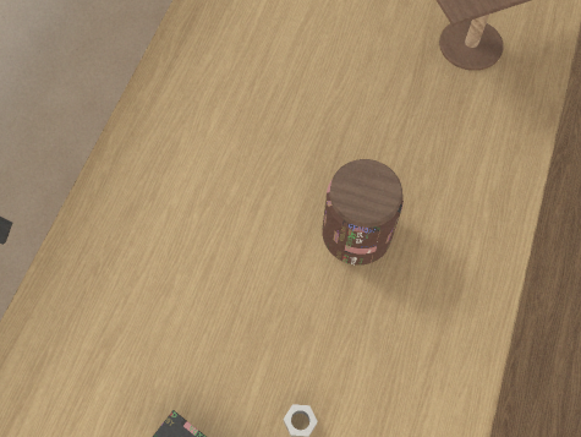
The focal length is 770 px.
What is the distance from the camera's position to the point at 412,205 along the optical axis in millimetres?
974

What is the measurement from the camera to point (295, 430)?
0.842 m

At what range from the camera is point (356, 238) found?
86.0cm

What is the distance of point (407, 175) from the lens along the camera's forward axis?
39.00 inches

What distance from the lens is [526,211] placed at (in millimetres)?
972

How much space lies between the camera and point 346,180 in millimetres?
848

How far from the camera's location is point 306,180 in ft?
3.234

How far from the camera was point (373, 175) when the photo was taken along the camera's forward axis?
85.1cm

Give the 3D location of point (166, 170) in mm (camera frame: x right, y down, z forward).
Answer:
(-161, -62, 989)

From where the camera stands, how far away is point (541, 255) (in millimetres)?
1720

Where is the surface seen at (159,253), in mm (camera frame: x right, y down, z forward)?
(-161, 44, 941)
